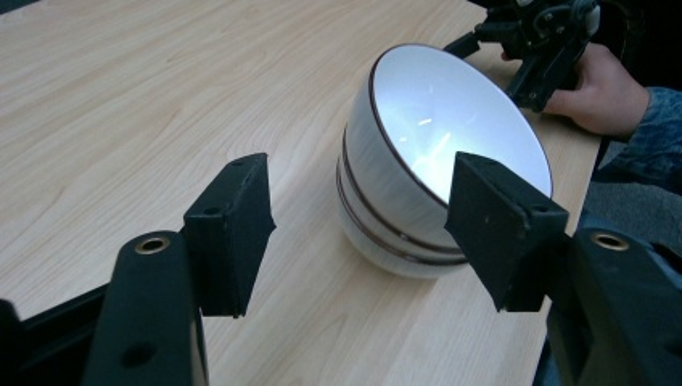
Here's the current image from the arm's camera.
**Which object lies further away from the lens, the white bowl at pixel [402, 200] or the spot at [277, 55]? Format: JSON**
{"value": "spot at [277, 55]"}

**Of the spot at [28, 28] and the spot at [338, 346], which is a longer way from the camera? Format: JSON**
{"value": "spot at [28, 28]"}

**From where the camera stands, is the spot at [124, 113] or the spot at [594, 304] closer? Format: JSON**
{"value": "spot at [594, 304]"}

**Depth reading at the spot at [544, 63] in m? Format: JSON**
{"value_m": 0.310}

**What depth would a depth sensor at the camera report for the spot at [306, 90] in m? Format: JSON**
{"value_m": 0.359}

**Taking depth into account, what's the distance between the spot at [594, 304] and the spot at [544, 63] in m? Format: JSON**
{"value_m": 0.316}

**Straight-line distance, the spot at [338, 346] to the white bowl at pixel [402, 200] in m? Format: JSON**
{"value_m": 0.118}

